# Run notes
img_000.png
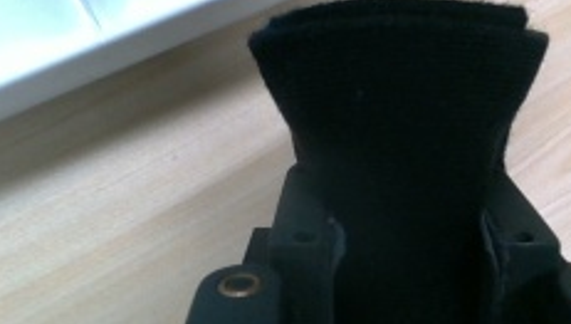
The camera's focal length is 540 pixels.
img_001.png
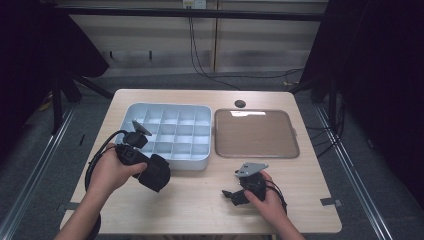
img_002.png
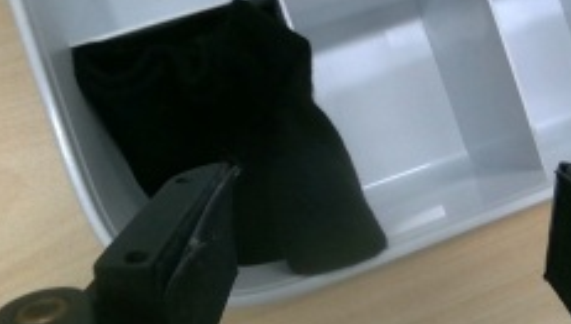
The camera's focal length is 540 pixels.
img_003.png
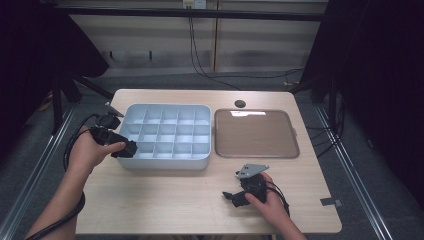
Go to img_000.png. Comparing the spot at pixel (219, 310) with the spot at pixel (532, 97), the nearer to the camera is the spot at pixel (219, 310).
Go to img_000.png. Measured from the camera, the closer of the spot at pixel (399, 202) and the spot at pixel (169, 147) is the spot at pixel (399, 202).
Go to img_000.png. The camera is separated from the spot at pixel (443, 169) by 82mm.
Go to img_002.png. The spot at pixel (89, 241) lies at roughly 202mm from the camera.
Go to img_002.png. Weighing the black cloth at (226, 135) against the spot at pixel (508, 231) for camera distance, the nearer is the black cloth at (226, 135).
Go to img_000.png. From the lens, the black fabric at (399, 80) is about 77mm away.
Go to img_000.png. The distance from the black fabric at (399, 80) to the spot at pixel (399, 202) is 19mm.
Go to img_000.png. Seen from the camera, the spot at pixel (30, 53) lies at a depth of 187mm.
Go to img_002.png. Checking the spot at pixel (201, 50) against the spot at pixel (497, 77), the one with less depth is the spot at pixel (201, 50).
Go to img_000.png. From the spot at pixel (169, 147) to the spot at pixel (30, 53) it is 54mm.
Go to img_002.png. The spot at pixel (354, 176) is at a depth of 139mm.
